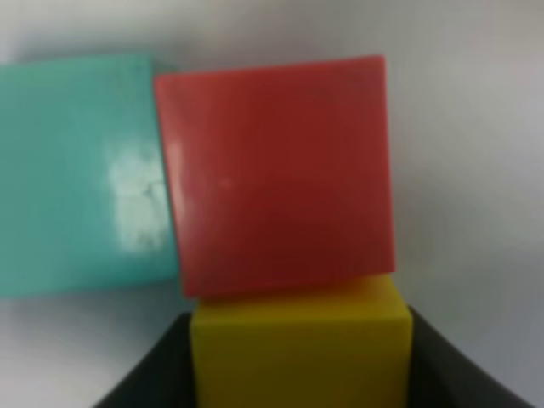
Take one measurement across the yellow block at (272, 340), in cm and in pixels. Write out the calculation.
True size ≈ 4.2 cm
Edge pixels: (191, 340), (411, 340)
Size in the image = 411 - 191 = 220 px
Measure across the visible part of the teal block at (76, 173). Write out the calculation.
True size ≈ 4.4 cm
Edge pixels: (65, 60), (89, 288)
Size in the image = sqrt((89 - 65)^2 + (288 - 60)^2) = 229 px
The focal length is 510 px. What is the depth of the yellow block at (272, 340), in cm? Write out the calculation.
Depth = focal length * true size / size in the image = 510 * 4.2 / 220 = 9.7 cm
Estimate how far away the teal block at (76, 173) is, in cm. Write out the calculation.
Depth = focal length * true size / size in the image = 510 * 4.4 / 229 = 9.8 cm
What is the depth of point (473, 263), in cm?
13.6
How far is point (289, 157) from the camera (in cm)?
9.2
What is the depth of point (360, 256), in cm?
9.6
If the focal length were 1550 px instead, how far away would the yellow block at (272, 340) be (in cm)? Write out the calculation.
Depth = focal length * true size / size in the image = 1550 * 4.2 / 220 = 29.6 cm
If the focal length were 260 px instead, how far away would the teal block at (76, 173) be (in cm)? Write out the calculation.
Depth = focal length * true size / size in the image = 260 * 4.4 / 229 = 5.0 cm
